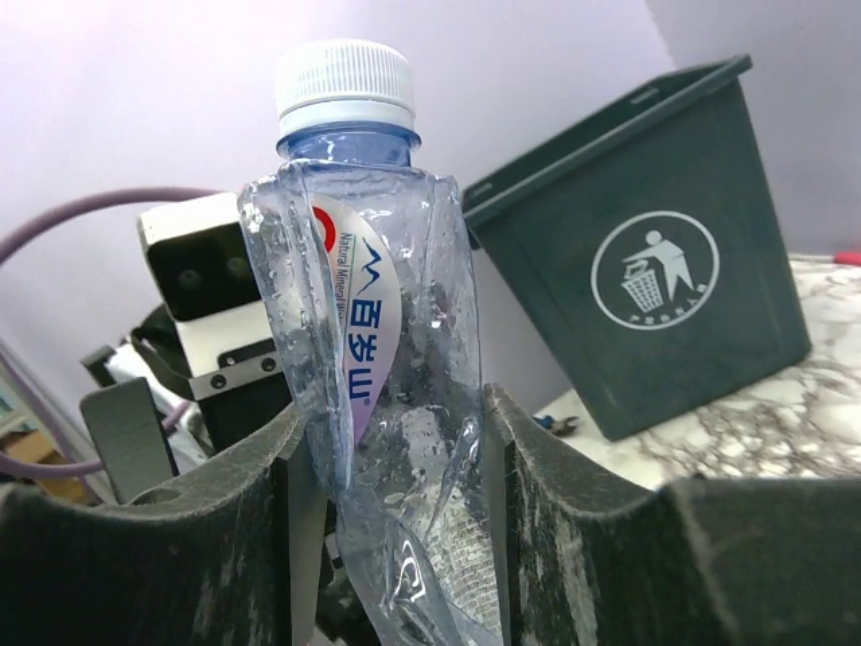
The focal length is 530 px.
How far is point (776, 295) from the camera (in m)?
0.562
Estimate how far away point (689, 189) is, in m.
0.518
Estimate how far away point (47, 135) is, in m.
0.670
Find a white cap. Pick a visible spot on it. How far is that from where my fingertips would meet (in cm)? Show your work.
Where the fingertips would meet: at (413, 396), depth: about 14.9 cm
White cap: at (345, 80), depth: about 10.7 cm
Forward = object depth - fingertip depth = 10.7 - 14.9 = -4.2 cm
Right of the fingertips: about -1.2 cm
Down from the fingertips: about -7.0 cm
Distance = sqrt(forward^2 + right^2 + down^2) = sqrt((-4.2)^2 + (-1.2)^2 + (-7.0)^2) = 8.3 cm
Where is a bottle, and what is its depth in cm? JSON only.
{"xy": [357, 242], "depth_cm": 10.3}
